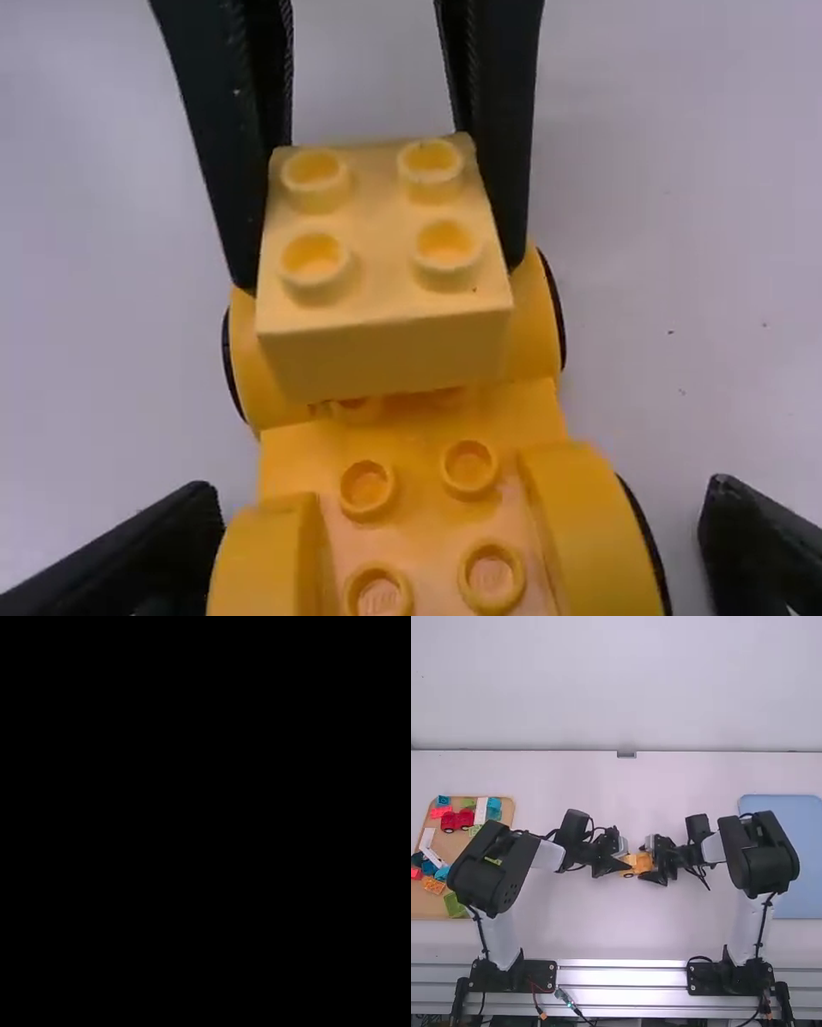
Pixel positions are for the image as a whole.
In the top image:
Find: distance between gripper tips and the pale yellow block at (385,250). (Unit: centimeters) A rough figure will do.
5 centimeters
